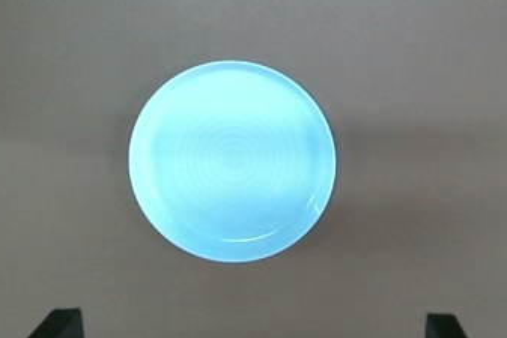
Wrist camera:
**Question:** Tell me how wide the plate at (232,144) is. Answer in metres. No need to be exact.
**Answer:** 0.18 m

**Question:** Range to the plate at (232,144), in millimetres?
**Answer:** 534 mm

